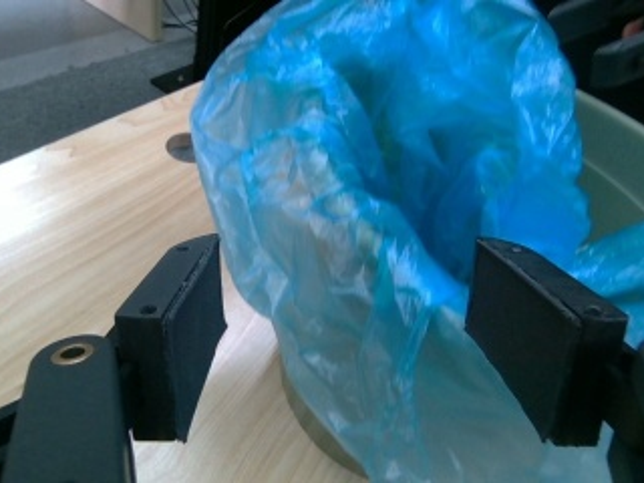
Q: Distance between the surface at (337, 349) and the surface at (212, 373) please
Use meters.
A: 0.189 meters
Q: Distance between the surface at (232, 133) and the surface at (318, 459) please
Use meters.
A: 0.215 meters
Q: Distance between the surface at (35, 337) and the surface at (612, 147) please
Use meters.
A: 0.383 meters
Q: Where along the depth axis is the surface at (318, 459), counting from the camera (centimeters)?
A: 28.2 centimeters
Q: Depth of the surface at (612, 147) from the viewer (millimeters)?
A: 261 millimeters
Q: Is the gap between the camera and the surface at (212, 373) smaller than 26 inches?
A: Yes
